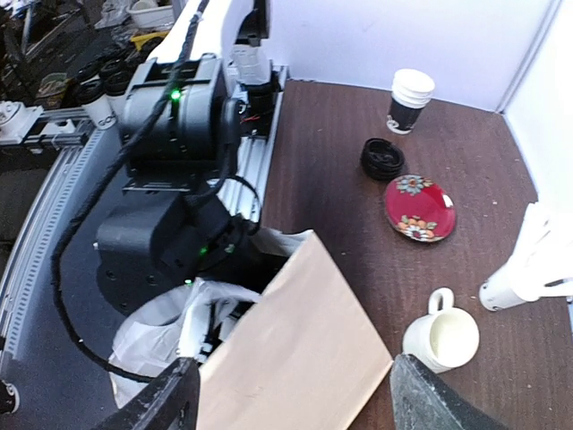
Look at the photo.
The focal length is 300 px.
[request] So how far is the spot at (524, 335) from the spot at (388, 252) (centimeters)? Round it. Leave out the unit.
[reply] 34
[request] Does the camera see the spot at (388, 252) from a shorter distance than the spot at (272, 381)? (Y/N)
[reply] N
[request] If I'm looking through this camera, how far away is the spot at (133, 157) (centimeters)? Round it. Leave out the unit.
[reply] 19
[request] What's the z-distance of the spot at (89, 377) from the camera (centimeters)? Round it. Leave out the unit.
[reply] 39
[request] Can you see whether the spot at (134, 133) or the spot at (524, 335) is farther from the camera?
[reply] spot at (524, 335)
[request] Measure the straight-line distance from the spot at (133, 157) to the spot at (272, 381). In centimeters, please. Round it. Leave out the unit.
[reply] 21
